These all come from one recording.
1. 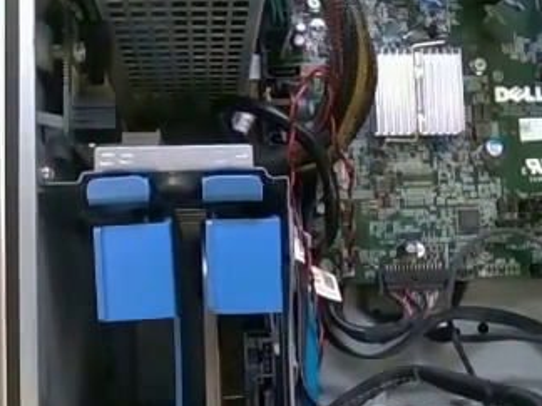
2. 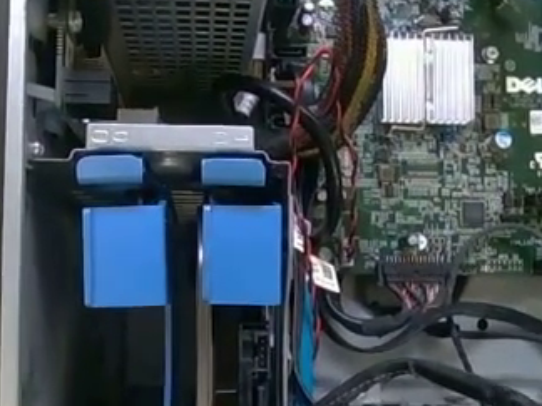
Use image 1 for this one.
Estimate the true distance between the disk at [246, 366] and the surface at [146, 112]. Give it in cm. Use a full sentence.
A straight line from the disk at [246, 366] to the surface at [146, 112] would be 16.4 centimeters long.
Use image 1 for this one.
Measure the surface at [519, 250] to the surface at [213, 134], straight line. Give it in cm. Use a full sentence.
The surface at [519, 250] and the surface at [213, 134] sit about 16.1 centimeters from each other.
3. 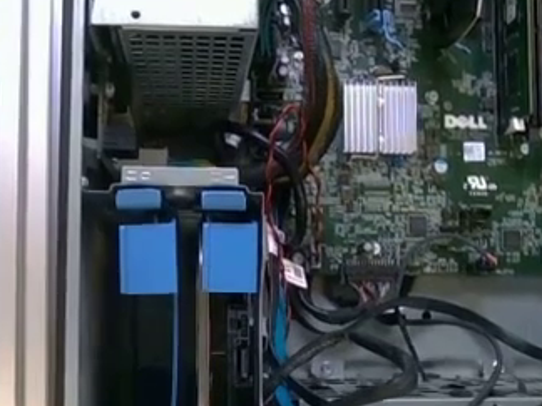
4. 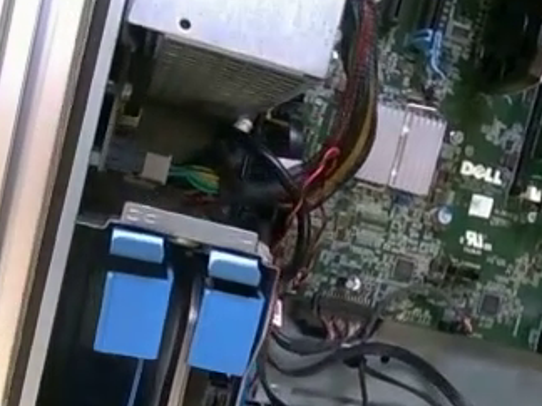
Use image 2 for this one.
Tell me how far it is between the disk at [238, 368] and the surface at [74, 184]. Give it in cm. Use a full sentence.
The disk at [238, 368] and the surface at [74, 184] sit about 6.6 centimeters from each other.
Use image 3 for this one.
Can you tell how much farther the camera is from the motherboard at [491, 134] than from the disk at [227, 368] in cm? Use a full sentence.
The offset in depth of the motherboard at [491, 134] relative to the disk at [227, 368] is 17.3 centimeters.
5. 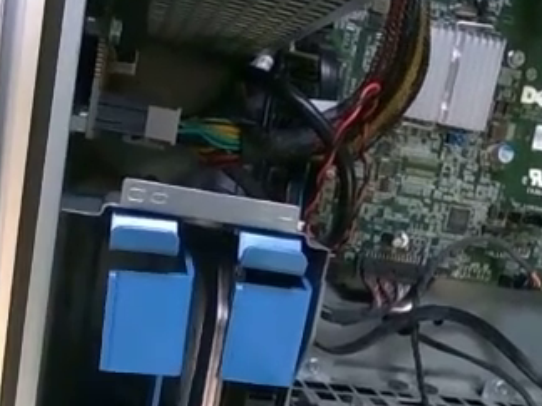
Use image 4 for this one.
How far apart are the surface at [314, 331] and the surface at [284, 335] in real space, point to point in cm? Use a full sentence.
Between the surface at [314, 331] and the surface at [284, 335], the distance is 2.0 centimeters.
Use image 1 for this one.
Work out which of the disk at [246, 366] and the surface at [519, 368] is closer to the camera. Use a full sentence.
Of the surface at [519, 368] and the disk at [246, 366], the one nearer the lens is the disk at [246, 366].
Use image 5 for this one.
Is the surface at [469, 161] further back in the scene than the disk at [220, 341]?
yes
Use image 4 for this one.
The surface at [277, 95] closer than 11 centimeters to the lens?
no
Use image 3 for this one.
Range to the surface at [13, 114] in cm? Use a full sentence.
The camera is separated from the surface at [13, 114] by 40.2 centimeters.
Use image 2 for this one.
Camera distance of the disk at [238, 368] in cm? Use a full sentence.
The depth of the disk at [238, 368] is 17.3 centimeters.
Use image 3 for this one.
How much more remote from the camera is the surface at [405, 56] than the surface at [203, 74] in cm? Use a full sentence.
How much farther the surface at [405, 56] is than the surface at [203, 74] from the camera: 12.0 centimeters.
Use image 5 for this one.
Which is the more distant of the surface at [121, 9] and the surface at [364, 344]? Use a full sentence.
Given the surface at [121, 9] and the surface at [364, 344], the farther one from the lens is the surface at [364, 344].
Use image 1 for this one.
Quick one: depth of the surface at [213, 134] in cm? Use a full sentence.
Measured from the camera, the surface at [213, 134] is 32.0 centimeters away.
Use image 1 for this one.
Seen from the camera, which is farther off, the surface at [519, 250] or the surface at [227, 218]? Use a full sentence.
For the surface at [519, 250] versus the surface at [227, 218], the deeper object is the surface at [519, 250].
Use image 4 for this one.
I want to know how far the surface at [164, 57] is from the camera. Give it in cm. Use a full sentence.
The distance from the camera to the surface at [164, 57] is 22.6 centimeters.
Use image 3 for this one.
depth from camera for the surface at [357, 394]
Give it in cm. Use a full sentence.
The surface at [357, 394] lies at roughly 30.2 centimeters from the camera.
